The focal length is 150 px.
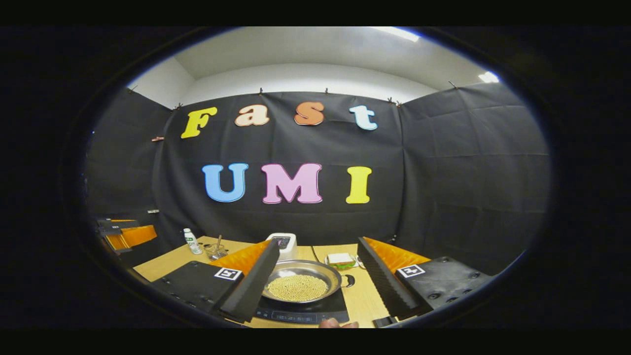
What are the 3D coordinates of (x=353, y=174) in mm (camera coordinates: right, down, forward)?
(236, -107, 911)

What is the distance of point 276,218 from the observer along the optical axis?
89.3 centimetres

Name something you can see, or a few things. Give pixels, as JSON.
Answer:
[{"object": "induction cooktop", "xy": [300, 311]}, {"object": "pot", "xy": [300, 281]}]

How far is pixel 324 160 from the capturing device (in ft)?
2.924

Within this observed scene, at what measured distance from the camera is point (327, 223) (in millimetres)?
920

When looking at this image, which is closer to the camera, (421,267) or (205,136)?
(421,267)

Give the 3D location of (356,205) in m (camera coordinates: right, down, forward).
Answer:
(0.260, 0.119, 0.929)

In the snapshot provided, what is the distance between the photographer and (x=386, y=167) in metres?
0.925

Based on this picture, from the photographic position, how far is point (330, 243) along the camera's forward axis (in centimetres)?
93.3

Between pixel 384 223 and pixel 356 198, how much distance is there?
1.020ft

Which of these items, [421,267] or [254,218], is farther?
[254,218]

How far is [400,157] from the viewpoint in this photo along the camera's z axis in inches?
36.49

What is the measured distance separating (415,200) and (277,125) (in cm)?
107.9

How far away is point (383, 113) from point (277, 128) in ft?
2.576

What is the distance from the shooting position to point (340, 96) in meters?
0.868

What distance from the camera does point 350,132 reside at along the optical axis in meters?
0.890

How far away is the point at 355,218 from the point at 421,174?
57.2cm
